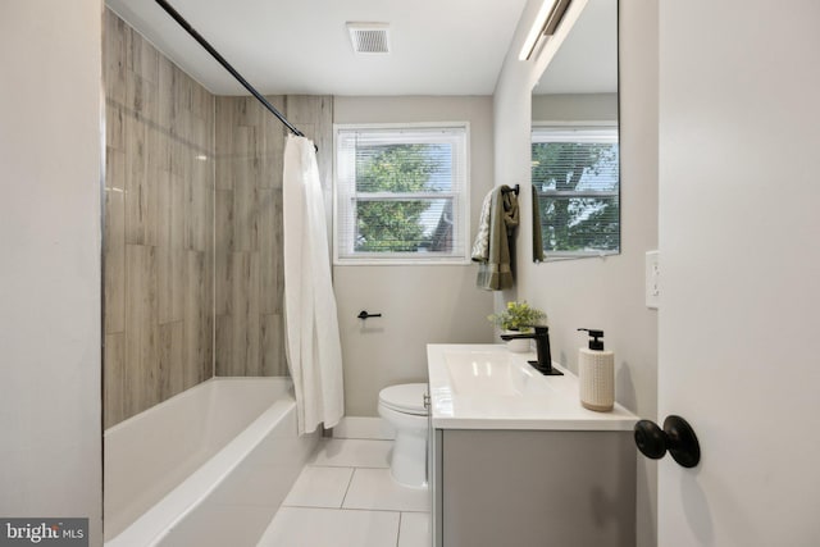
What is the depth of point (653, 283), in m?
0.76
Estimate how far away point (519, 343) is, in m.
1.55
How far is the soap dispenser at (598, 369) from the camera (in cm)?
82.9
